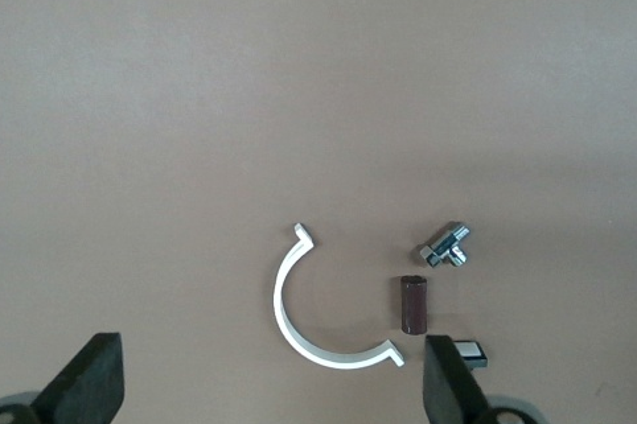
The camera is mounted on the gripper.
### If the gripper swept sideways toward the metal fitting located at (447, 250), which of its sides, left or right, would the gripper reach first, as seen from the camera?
left

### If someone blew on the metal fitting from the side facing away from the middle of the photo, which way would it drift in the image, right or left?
left

